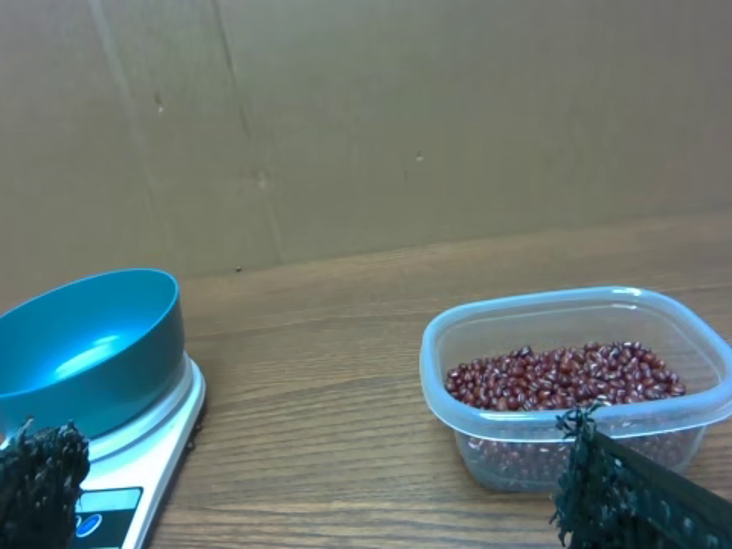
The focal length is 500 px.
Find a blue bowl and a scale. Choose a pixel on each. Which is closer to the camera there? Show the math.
Blue bowl: at (75, 328), depth ≈ 43.5 cm
Scale: at (139, 452), depth ≈ 34.4 cm
Depths: 34.4 < 43.5
Answer: scale
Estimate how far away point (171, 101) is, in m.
0.58
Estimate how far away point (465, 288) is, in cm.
50.4
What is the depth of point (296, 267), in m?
0.63
